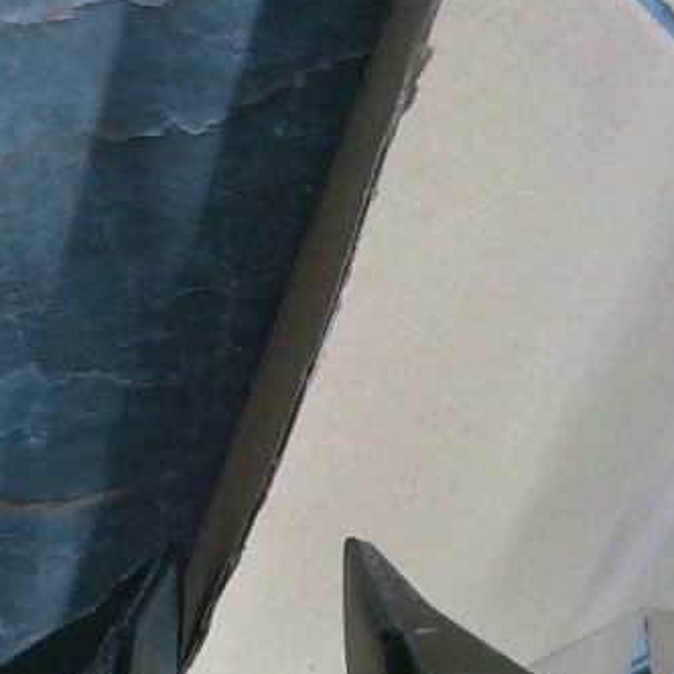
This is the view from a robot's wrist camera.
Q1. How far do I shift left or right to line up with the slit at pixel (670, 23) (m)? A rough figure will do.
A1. Right 0.11m

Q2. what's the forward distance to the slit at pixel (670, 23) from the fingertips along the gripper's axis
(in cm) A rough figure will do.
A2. Roughly 14cm

